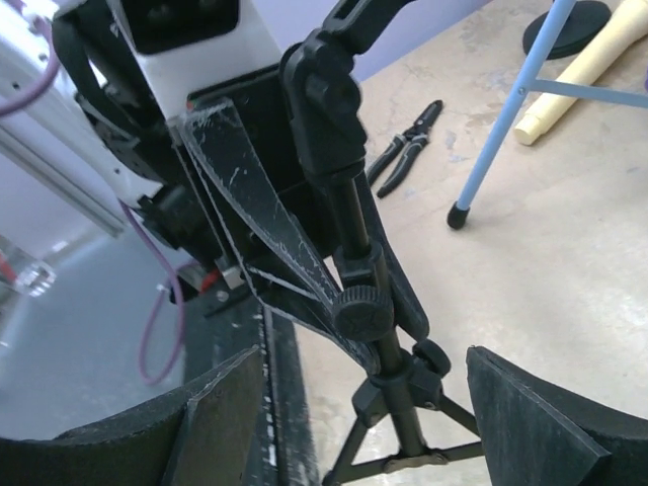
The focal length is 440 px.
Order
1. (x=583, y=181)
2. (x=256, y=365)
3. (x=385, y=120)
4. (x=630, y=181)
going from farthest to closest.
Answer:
1. (x=385, y=120)
2. (x=583, y=181)
3. (x=630, y=181)
4. (x=256, y=365)

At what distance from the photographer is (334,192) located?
0.489 ft

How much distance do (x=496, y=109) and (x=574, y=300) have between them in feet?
0.966

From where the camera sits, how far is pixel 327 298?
0.580 ft

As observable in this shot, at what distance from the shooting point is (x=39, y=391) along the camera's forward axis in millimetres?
672

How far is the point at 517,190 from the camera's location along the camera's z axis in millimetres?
436

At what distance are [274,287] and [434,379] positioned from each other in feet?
0.292

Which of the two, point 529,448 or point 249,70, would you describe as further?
point 249,70

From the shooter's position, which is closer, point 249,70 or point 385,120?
point 249,70

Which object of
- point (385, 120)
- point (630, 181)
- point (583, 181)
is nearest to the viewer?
point (630, 181)

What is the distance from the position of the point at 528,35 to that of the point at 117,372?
711 millimetres

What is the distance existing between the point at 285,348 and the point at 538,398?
0.420 meters

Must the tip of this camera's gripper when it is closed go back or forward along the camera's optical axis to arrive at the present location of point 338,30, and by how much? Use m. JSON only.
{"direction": "back", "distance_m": 0.023}

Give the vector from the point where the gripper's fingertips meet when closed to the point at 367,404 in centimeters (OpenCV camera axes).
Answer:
(0.6, 3.6, 5.3)

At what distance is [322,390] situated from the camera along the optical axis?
415mm

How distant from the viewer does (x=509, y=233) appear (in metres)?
0.409

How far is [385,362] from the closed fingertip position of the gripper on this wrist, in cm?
4.5

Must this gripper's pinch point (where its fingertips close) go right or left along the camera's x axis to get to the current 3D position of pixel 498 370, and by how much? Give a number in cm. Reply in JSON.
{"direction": "right", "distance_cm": 3.0}

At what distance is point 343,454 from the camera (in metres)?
0.208

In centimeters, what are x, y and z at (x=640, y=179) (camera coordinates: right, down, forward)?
(28.5, -5.7, 36.6)

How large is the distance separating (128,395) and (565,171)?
56.1 cm

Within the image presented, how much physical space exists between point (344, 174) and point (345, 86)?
0.091 ft

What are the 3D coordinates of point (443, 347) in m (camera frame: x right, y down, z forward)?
(0.105, 0.091, 0.372)

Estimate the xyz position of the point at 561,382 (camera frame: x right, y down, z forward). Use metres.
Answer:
(0.174, 0.102, 0.303)

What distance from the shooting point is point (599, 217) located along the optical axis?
36.6 centimetres

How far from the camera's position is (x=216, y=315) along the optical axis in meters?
0.566
